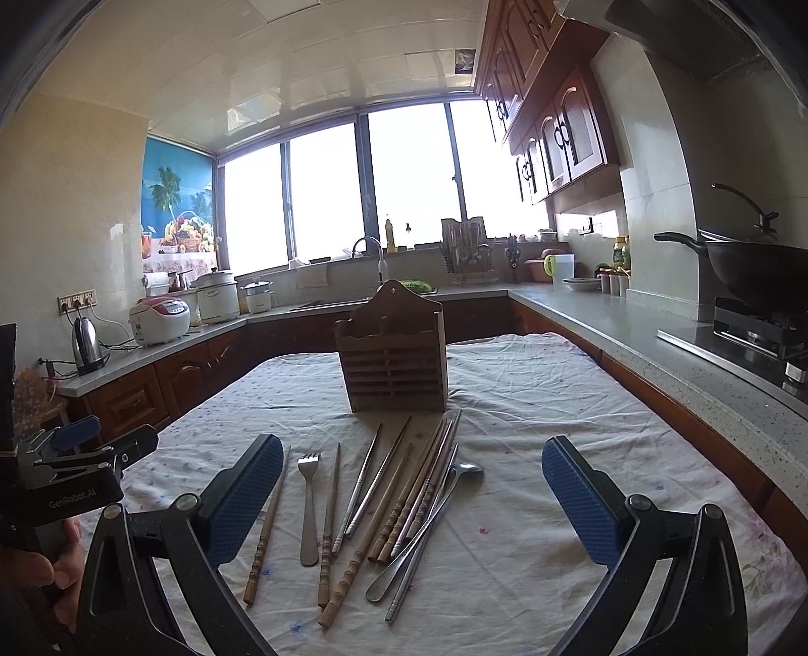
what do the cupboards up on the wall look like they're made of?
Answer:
they look like they're made of reddish-brown wood with glass panels in some of the doors.
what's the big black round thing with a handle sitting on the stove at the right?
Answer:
a wok
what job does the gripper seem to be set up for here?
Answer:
sorting utensils into a holder
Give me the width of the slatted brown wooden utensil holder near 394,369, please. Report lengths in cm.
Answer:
14.5 cm
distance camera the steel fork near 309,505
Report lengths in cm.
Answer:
26.1 cm
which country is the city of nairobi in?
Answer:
kenya
